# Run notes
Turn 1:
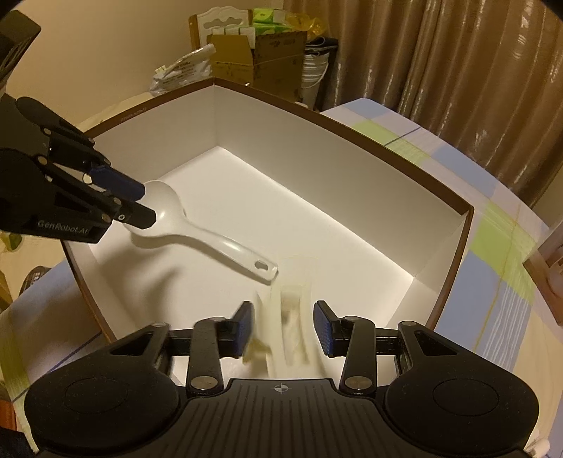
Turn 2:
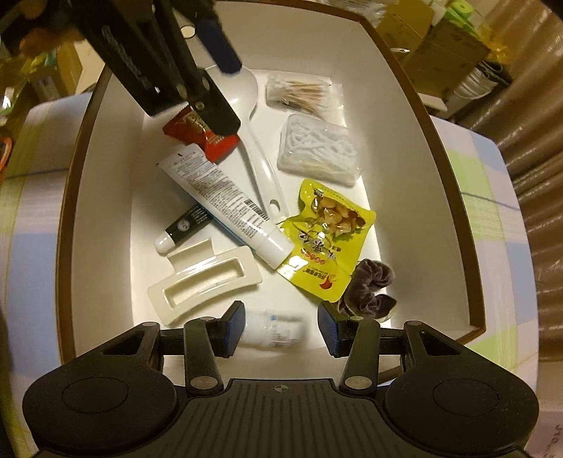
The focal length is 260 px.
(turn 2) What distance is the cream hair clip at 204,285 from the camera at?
18.9cm from the camera.
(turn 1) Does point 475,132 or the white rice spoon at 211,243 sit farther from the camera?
Point 475,132 is more distant.
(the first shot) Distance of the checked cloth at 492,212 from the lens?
32.8cm, roughly.
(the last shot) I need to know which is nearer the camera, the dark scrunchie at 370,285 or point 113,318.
That would be point 113,318.
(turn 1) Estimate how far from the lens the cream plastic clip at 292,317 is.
The depth is 23.2cm.
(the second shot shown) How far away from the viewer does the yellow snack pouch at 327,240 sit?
21.2cm.
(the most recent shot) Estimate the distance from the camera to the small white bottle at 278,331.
19.3cm from the camera.
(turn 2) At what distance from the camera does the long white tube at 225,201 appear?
The long white tube at 225,201 sits about 19.9cm away.
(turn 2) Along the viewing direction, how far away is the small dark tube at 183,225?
About 19.1cm from the camera.
